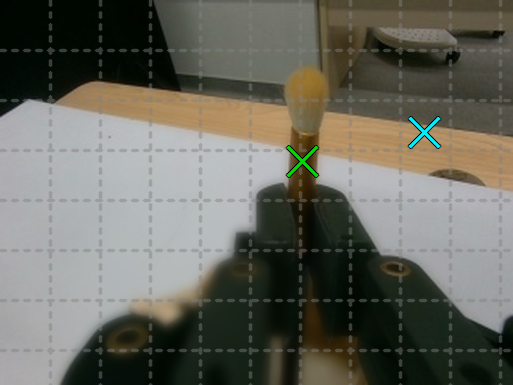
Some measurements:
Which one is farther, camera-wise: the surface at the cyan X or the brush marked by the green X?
the surface at the cyan X

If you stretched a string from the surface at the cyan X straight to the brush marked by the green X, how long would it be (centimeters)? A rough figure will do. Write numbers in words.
twenty-nine centimetres

